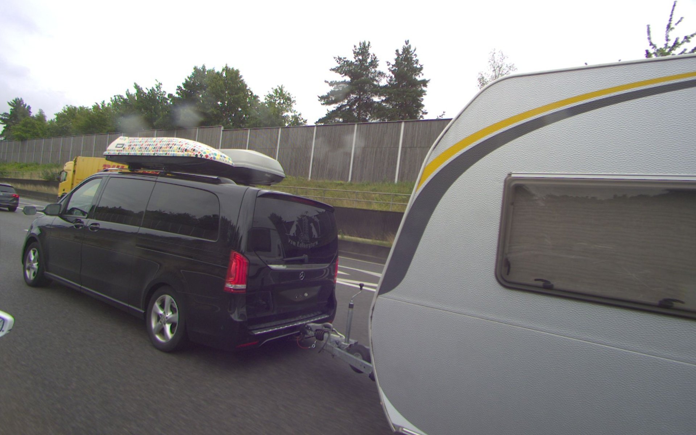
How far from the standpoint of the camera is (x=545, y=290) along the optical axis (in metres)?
1.80

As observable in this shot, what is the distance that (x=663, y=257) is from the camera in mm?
1562

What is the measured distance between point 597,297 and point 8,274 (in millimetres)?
7876

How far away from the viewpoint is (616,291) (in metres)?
1.66

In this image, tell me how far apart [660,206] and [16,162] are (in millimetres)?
87787

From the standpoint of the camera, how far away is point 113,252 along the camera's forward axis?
4.28m

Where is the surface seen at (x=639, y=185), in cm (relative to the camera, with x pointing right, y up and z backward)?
(132, 18, -163)

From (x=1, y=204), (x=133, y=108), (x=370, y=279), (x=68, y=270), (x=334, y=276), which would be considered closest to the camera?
(x=334, y=276)

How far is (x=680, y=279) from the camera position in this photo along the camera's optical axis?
1524 mm

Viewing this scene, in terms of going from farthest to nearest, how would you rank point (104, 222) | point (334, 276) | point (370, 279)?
point (104, 222)
point (370, 279)
point (334, 276)

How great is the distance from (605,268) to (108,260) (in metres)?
4.83

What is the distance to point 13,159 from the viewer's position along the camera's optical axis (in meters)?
70.7

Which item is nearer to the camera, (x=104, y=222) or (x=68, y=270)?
(x=104, y=222)

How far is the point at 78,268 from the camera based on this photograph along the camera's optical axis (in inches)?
184

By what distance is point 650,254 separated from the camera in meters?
1.58

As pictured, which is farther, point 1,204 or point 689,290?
point 1,204

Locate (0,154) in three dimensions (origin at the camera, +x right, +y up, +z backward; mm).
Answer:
(-73914, 14872, -75705)

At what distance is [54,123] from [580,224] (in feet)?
314

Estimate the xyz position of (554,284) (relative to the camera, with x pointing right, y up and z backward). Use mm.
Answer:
(1018, -272, -1773)

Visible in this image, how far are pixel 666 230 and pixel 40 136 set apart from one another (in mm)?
92946

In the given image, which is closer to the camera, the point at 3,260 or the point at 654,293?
the point at 654,293

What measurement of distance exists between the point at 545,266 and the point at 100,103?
70304mm

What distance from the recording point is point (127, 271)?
4060 millimetres
